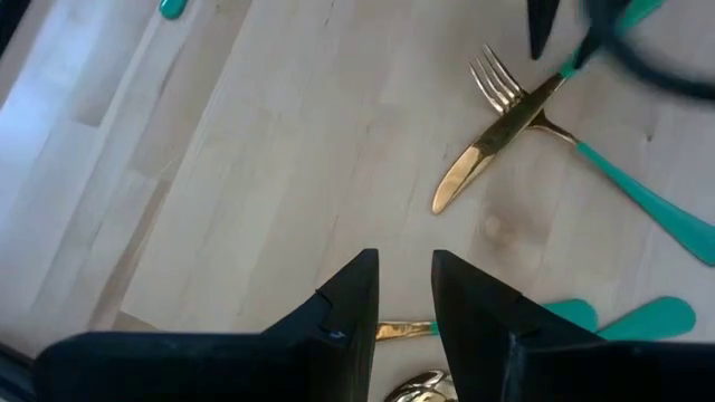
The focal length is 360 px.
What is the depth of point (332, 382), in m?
0.05
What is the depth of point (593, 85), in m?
0.26
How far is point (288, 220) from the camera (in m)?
0.27
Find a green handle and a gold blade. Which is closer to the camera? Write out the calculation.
Green handle: pixel (690, 230), depth ≈ 23.0 cm
Gold blade: pixel (509, 124), depth ≈ 25.8 cm
Compare the depths: 23.0 < 25.8
Answer: green handle
